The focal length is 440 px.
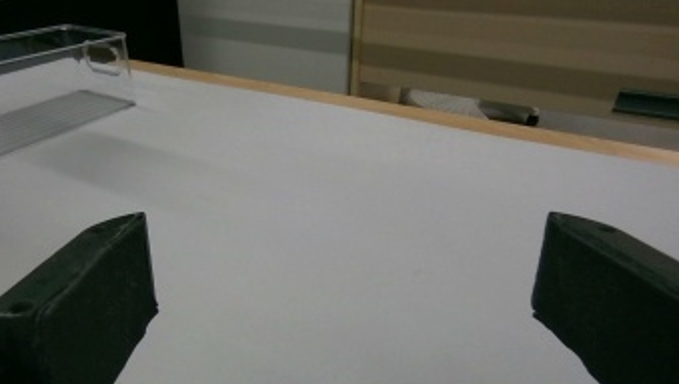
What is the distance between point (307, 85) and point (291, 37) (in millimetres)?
182

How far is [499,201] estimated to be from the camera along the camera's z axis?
0.32 metres

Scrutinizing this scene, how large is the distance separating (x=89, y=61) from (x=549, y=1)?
1266 millimetres

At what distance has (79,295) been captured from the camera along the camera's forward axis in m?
0.06

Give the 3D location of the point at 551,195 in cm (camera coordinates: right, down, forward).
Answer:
(15.4, 0.2, 32.8)

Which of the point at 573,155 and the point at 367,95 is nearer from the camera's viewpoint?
the point at 573,155

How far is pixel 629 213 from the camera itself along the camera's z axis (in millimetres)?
310

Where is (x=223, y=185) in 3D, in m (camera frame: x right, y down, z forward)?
(-0.088, -0.005, 0.323)

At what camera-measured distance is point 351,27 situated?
150.8 centimetres

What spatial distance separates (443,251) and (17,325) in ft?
0.78

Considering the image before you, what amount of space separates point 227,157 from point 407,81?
1.28 m

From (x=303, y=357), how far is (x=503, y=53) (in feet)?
4.56

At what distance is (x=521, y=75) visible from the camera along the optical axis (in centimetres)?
139.4

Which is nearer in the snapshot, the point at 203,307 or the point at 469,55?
the point at 203,307

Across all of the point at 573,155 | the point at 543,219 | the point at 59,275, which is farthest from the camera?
the point at 573,155

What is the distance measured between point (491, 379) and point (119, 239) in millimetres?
172

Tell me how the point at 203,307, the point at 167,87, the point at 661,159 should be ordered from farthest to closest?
the point at 167,87
the point at 661,159
the point at 203,307

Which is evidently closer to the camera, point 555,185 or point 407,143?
point 555,185

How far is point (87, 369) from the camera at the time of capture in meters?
0.07

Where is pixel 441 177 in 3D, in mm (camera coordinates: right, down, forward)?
(79, -11, 346)

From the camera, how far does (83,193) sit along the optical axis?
12.03 inches

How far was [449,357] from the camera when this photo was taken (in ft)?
0.66

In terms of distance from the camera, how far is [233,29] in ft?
5.53
